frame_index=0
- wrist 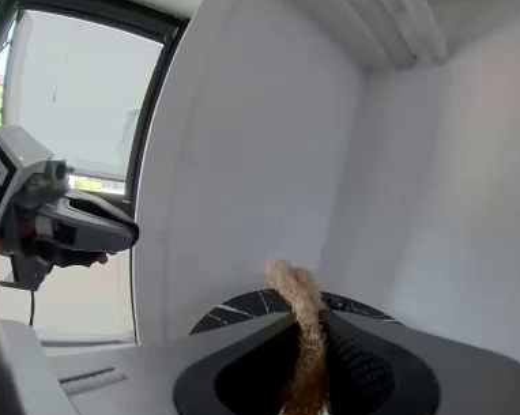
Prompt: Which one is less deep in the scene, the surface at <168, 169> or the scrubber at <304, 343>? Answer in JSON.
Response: {"value": "scrubber at <304, 343>"}

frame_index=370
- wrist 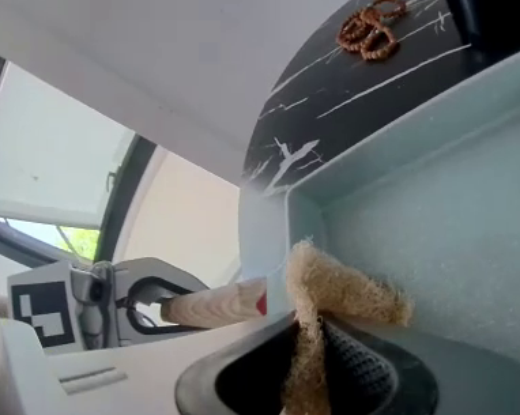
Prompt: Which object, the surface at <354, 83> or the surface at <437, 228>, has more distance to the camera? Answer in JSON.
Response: {"value": "surface at <354, 83>"}

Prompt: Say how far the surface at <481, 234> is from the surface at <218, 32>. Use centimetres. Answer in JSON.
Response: {"value_cm": 71.9}

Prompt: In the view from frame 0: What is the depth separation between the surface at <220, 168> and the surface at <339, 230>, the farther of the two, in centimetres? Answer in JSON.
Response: {"value_cm": 36.5}

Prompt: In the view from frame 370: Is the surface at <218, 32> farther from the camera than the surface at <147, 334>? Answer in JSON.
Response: {"value": true}

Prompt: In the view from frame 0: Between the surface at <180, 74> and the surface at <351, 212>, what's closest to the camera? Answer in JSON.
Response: {"value": "surface at <180, 74>"}

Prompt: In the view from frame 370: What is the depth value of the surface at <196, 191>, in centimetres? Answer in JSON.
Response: {"value_cm": 108.4}

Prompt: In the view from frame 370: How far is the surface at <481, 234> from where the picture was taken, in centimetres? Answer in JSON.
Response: {"value_cm": 6.6}

